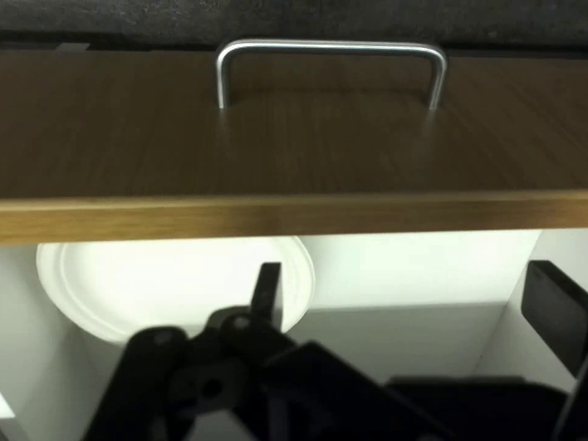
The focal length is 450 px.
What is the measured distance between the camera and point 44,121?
0.640ft

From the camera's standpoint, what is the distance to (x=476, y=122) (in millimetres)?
210

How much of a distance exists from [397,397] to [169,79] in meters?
0.202

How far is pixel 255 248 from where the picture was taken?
1.011 feet

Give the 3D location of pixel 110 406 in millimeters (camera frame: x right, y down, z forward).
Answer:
(-35, 36, 89)

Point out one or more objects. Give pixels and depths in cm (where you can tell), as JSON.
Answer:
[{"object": "white plate", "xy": [165, 282], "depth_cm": 32.5}, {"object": "handle", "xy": [332, 45]}]

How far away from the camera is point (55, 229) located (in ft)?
0.516

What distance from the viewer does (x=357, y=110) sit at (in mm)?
213

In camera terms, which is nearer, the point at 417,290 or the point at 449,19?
the point at 417,290

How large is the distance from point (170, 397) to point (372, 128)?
145 millimetres

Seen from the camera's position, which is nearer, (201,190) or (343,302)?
(201,190)

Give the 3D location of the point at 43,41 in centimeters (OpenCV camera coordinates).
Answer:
(-47.8, -34.2, 88.2)

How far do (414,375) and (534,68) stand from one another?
0.314m

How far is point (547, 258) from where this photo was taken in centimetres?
35.0

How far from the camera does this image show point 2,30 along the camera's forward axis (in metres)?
0.864

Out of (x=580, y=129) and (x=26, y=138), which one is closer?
(x=26, y=138)

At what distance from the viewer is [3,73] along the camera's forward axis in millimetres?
233

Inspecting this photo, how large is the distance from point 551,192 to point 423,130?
6.0 centimetres
